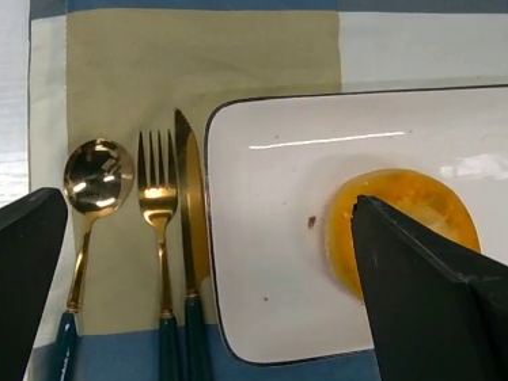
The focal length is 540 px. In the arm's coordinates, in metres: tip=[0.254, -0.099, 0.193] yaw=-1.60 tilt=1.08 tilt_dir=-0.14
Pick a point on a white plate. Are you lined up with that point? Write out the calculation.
White plate: pixel (500, 143)
Going straight down, the gripper lands at: (158, 224)
Offset right in the image ≈ 0.225 m
Offset up in the image ≈ 0.058 m
Image right, in the arm's axes = (cos(yaw), sin(yaw)) = (cos(-1.60), sin(-1.60)) = (-0.029, -1.000)
Image up, in the arm's axes = (-sin(yaw), cos(yaw)) = (1.000, -0.029)
Move = offset right * image right + offset up * image up = 0.225 * (-0.029, -1.000) + 0.058 * (1.000, -0.029) = (0.051, -0.227) m
Target = tip + move = (0.254, -0.099) + (0.051, -0.227) = (0.305, -0.326) m
Length of the move = sqrt(0.051^2 + (-0.227)^2) = 0.233 m
Lined up (within 0.02 m)? 0.233 >= 0.02, so no
